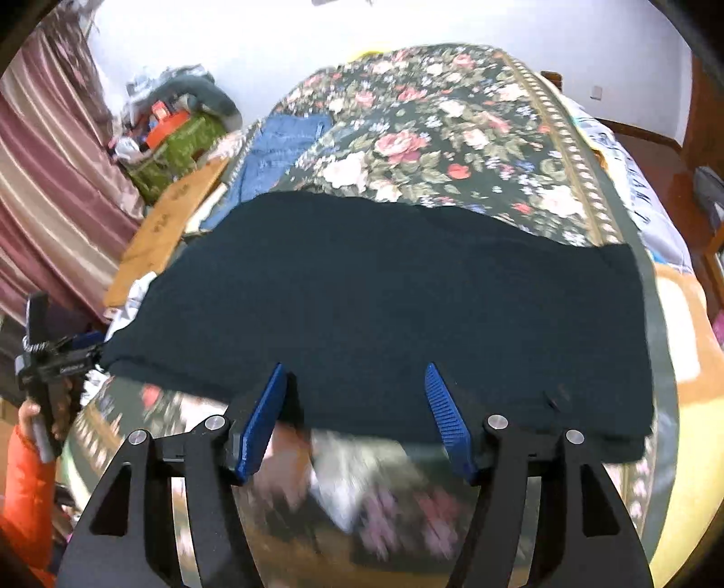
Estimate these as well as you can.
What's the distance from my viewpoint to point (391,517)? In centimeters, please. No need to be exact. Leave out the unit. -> 8
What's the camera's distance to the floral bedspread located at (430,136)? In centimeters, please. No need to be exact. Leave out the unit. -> 30
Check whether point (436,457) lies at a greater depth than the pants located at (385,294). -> Nope.
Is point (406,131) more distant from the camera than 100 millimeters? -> Yep.
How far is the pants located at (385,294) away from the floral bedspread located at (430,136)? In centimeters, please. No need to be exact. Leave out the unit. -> 26
